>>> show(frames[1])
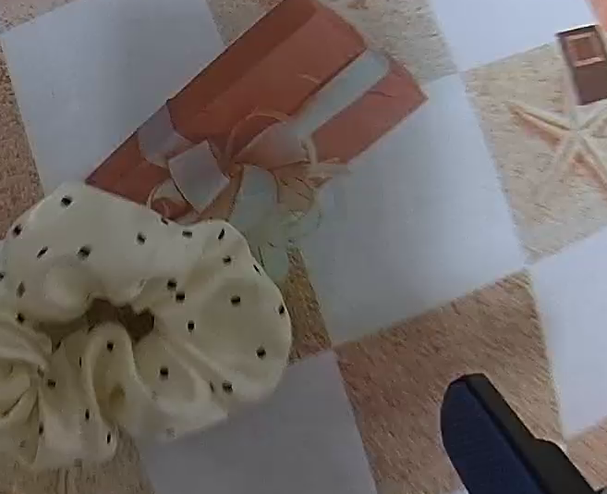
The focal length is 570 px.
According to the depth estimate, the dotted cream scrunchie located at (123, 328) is 13.8 centimetres from the camera.
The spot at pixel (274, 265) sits 16.6 centimetres from the camera.
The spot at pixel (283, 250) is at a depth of 16.6 centimetres.
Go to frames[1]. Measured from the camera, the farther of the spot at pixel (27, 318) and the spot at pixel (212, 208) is the spot at pixel (212, 208).
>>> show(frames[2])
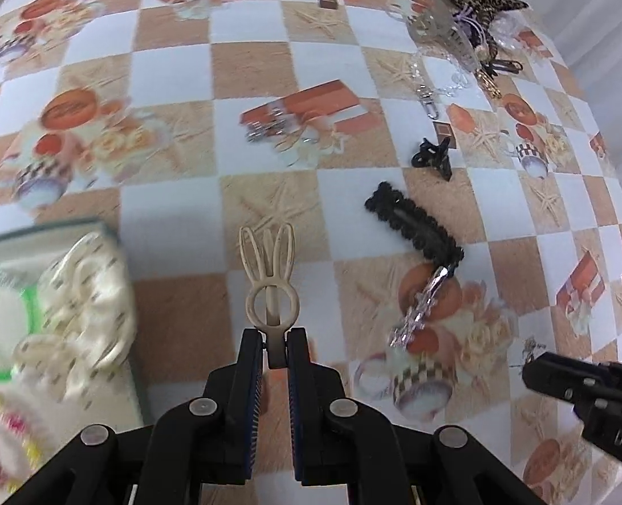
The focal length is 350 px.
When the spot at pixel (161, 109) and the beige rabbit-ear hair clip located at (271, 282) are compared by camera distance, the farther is the spot at pixel (161, 109).
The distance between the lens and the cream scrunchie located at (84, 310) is 13.8 centimetres.
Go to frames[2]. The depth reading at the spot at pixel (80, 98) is 21.1 centimetres.
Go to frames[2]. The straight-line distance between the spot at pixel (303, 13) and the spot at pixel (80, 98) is 21.3 centimetres.
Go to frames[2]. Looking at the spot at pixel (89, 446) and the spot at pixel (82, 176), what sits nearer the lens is the spot at pixel (89, 446).
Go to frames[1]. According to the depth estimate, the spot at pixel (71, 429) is 13.1 centimetres from the camera.
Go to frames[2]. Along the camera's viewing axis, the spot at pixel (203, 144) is 22.4 centimetres out.
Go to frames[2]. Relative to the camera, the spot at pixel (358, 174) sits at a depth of 24.4 centimetres.
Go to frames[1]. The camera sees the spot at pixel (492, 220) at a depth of 17.1 centimetres.
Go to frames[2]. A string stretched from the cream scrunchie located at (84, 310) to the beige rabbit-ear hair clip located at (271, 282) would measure 9.2 centimetres.
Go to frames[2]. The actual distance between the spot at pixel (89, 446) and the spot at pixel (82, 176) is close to 20.2 centimetres.
